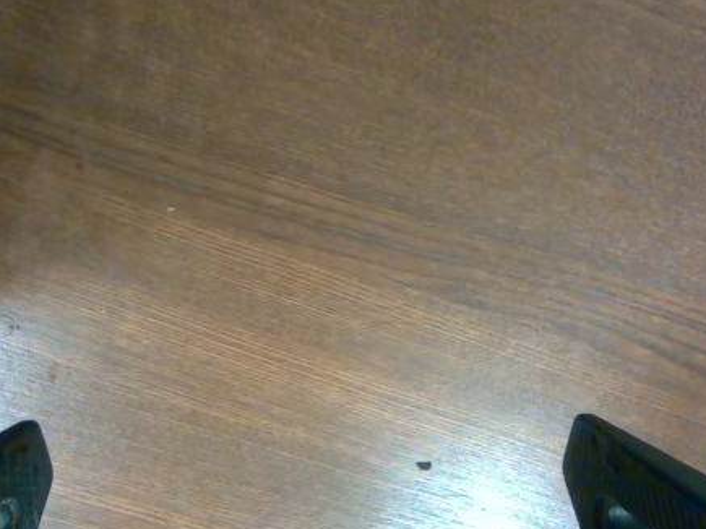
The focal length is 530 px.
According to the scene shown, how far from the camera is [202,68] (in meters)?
0.265

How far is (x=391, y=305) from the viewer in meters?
0.288

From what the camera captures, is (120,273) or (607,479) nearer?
(607,479)

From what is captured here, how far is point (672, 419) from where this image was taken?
313mm

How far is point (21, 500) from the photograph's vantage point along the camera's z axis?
0.082 m

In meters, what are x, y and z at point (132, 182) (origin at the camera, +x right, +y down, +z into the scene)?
(-0.115, -0.043, 0.266)

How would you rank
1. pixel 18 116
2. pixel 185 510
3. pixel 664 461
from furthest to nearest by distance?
pixel 185 510 > pixel 18 116 > pixel 664 461

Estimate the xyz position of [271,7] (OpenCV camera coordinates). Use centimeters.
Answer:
(-4.2, -13.2, 26.6)

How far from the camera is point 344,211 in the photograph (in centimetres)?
28.1

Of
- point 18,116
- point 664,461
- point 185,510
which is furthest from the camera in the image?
point 185,510

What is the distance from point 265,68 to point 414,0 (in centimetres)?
8.5

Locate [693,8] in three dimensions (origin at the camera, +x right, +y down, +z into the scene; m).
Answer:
(0.180, -0.136, 0.291)

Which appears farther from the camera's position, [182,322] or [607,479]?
[182,322]

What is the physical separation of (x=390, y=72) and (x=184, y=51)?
107 millimetres

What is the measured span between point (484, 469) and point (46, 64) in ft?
1.054

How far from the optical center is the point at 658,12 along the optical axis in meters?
0.289

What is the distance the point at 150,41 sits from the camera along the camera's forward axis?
0.855 feet

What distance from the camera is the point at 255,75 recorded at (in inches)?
10.57

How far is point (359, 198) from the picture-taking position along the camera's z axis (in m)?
0.281

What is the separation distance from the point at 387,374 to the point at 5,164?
0.230 metres

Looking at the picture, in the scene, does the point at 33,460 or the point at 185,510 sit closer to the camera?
the point at 33,460

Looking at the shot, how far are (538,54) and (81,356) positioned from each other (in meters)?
0.291

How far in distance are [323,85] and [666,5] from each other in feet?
0.612
